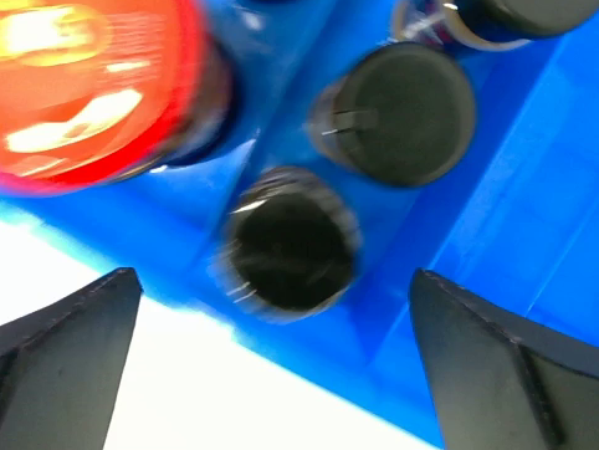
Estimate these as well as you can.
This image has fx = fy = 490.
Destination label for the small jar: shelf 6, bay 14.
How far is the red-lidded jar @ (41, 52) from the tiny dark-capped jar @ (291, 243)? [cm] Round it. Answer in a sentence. It's about 8 cm.
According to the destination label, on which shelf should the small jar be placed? Shelf 6
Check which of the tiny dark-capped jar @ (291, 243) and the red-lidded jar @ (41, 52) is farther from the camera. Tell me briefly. Farther: the tiny dark-capped jar
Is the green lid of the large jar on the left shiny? The lid is red, not green, and it is shiny.
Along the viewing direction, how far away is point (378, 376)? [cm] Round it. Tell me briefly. Close to 19 cm.
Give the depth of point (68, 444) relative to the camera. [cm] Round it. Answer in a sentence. It's 10 cm away.
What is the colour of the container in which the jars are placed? Bright blue
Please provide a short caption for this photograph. Several jars rest in an open container beyond the two fingers of a gripper.
